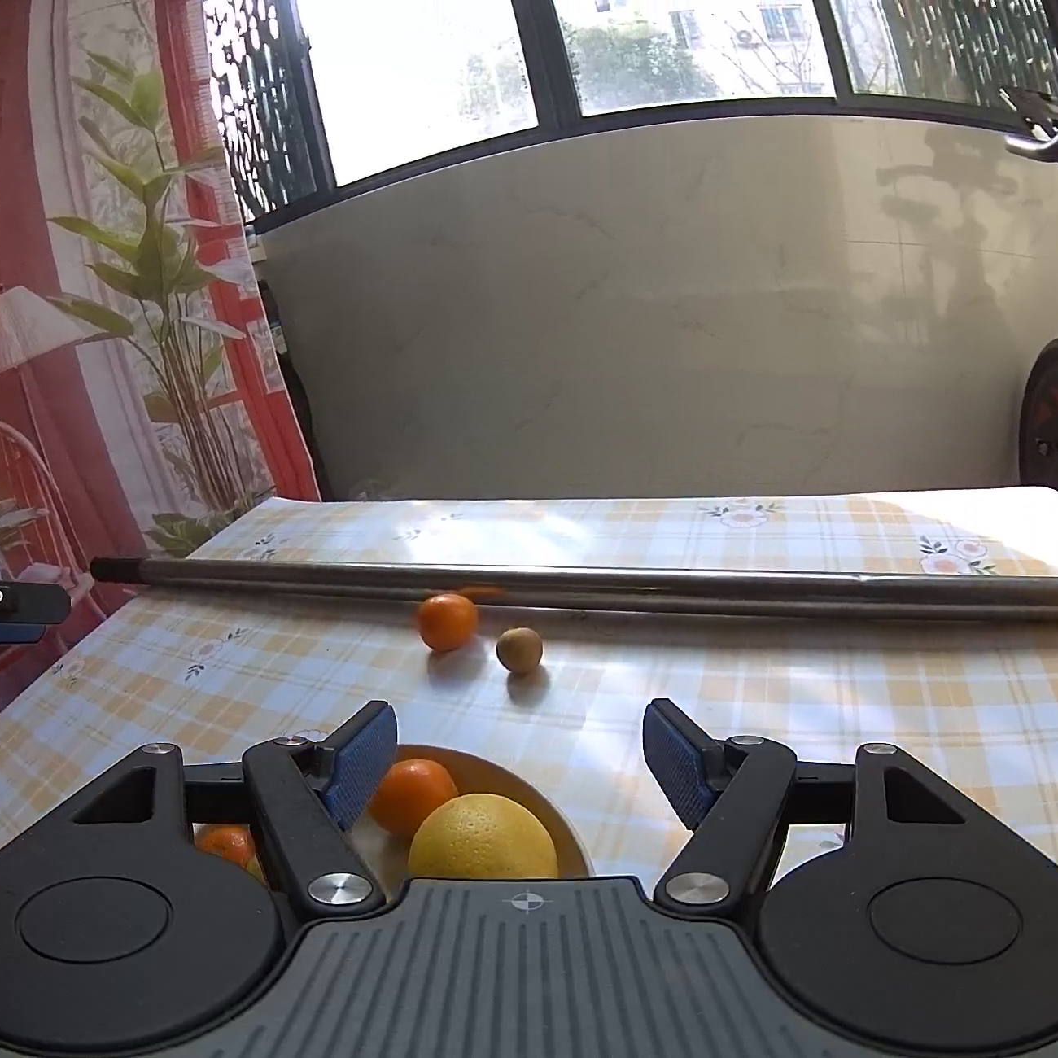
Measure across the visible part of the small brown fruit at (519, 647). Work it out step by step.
Physical size: about 3.3 cm
Edges: (519, 627), (519, 677)
Size in the image = 677 - 627 = 50 px
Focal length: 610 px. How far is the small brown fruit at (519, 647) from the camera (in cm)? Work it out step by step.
Distance from the camera = focal length * physical size / size in the image = 610 * 3.3 / 50 = 40.3 cm
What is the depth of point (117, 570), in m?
0.667
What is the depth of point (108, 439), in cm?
89.7
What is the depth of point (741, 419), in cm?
158.5
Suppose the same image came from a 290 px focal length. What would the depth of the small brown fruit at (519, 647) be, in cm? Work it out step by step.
Distance from the camera = focal length * physical size / size in the image = 290 * 3.3 / 50 = 19.1 cm
